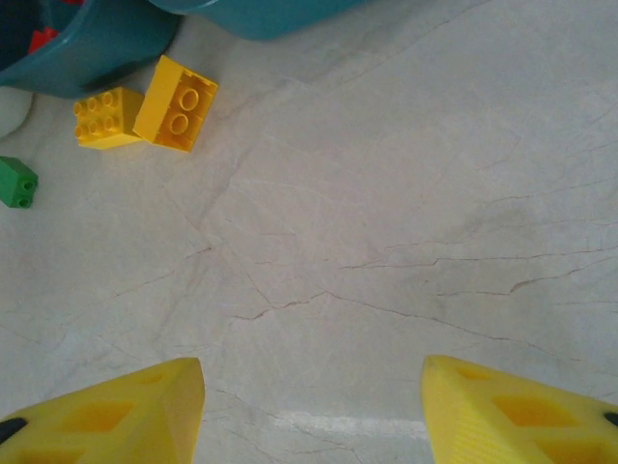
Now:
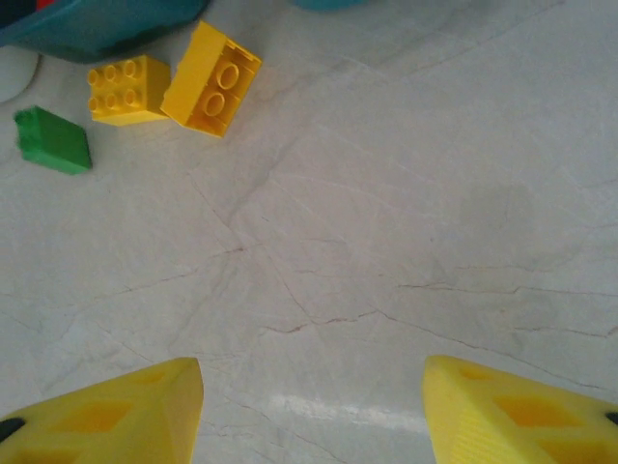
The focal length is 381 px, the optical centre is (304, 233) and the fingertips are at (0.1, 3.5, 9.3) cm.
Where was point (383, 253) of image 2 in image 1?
[327, 241]
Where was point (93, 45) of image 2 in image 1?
[76, 82]
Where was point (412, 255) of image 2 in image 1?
[350, 240]
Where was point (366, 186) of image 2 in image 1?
[309, 183]
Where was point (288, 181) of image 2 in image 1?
[245, 185]
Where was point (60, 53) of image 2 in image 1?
[50, 90]
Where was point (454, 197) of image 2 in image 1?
[379, 187]
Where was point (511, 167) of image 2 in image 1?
[422, 157]
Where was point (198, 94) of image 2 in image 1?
[163, 116]
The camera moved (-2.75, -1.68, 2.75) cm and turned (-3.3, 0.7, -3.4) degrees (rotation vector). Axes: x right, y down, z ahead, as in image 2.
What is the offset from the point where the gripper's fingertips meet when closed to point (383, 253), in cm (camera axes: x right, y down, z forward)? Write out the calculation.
Same point in image 1: (327, 241)
Lens distortion: small
With the camera's turn undone = (327, 241) rotated by (3.3, -0.7, 3.4) degrees = (322, 220)
Disparity in x = 322 − 383 = -61 px
Pixels from centre = 322 − 304 = 18 px
Depth = (focal length × move right − pixels from centre × move ahead) ÷ disparity = (381 × (-2.75) − 18 × 2.75) ÷ (-61) = (-1047.75 − 49.5) ÷ (-61) = -1097.25 ÷ (-61) = 18.0 cm
Right of the camera = (x − centre x) × depth ÷ focal length = (383 − 304) × 18.0 ÷ 381 = 3.7 cm
Down from the camera = (y − centre y) × depth ÷ focal length = (253 − 233) × 18.0 ÷ 381 = 0.9 cm
Offset = (right, down, depth) − fingertips = (3.7, 0.9, 18.0) − (0.1, 3.5, 9.3) = (3.6, -2.6, 8.7) cm
Would closing now pinch that exact spot? no
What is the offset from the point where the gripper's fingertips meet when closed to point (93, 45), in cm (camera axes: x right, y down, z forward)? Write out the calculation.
Same point in image 1: (76, 82)
Lens distortion: small
With the camera's turn undone = (76, 82) rotated by (3.3, -0.7, 3.4) degrees = (74, 41)
Disparity in x = 74 − 93 = -19 px
Pixels from centre = 74 − 304 = -230 px
Depth = (focal length × move right − pixels from centre × move ahead) ÷ disparity = (381 × (-2.75) − (-230) × 2.75) ÷ (-19) = (-1047.75 − (-632.5)) ÷ (-19) = -415.25 ÷ (-19) = 21.9 cm
Right of the camera ≈ -12.3 cm
Down from the camera ≈ -10.9 cm
Offset = (right, down, depth) − fingertips = (-12.3, -10.9, 21.9) − (0.1, 3.5, 9.3) = (-12.4, -14.4, 12.6) cm
Would closing now pinch that exact spot? no
